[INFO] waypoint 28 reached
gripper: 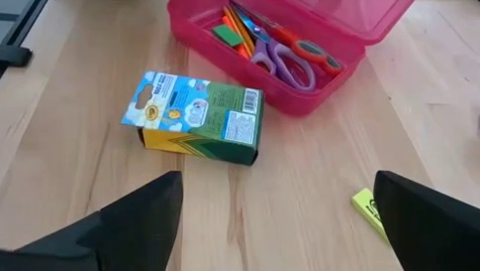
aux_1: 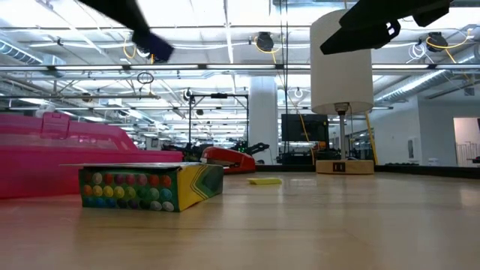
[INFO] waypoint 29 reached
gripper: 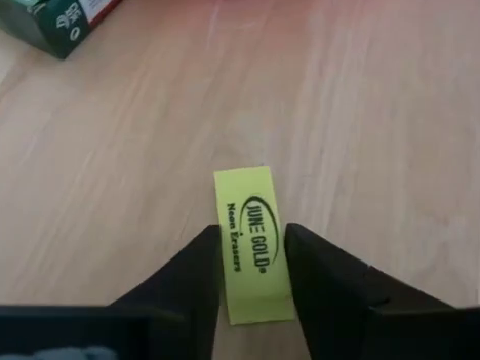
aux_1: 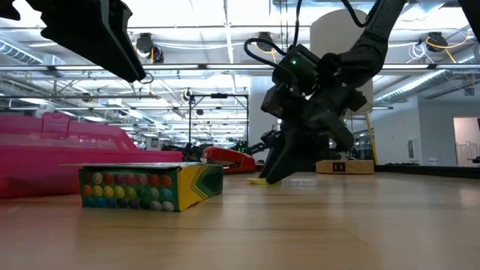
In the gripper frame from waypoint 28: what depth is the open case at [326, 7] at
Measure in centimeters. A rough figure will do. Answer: 41
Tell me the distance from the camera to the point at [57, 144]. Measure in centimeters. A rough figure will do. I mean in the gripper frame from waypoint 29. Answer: 12
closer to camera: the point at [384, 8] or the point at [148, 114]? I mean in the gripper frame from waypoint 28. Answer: point at [148, 114]
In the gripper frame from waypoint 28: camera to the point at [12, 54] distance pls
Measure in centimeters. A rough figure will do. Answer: 33
